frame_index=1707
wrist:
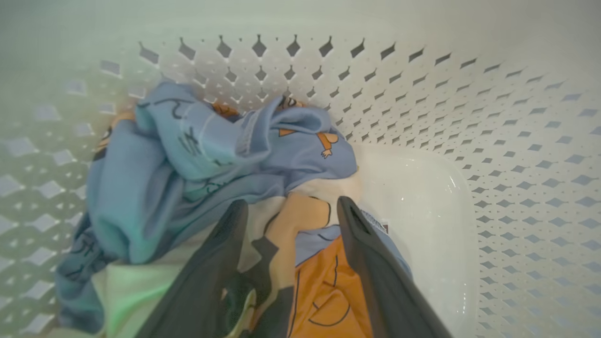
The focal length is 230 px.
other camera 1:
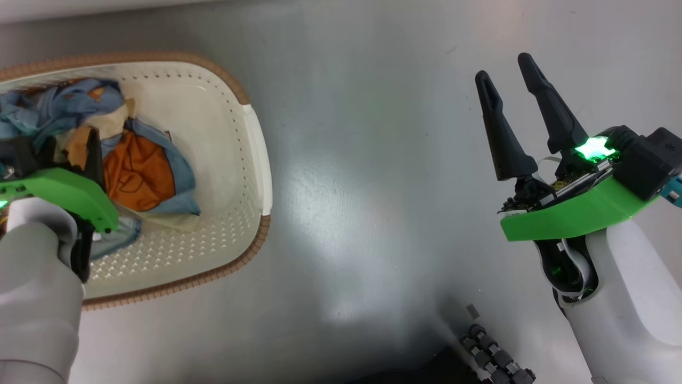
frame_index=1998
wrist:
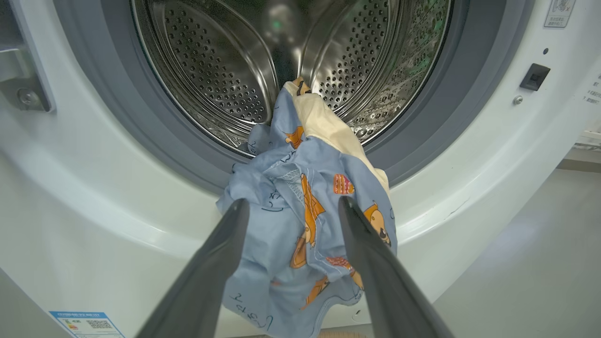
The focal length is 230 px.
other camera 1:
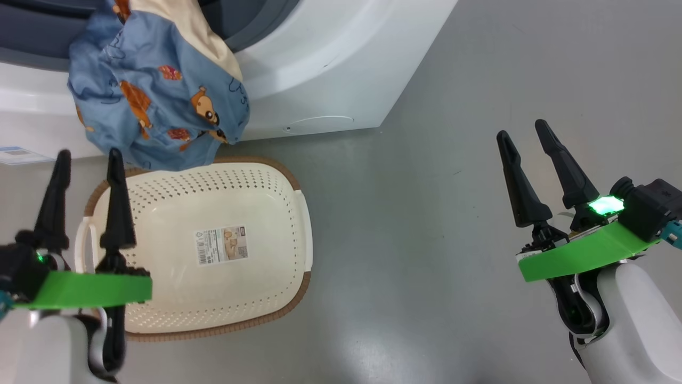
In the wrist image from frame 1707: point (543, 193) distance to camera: 12.9 centimetres
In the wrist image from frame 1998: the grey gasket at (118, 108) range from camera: 15.9 centimetres
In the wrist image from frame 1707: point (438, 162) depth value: 18.1 centimetres
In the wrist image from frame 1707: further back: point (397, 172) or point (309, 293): point (397, 172)
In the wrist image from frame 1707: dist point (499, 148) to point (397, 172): 6.8 centimetres
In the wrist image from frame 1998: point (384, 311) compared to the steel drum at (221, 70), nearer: point (384, 311)
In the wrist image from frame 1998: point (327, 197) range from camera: 18.0 centimetres
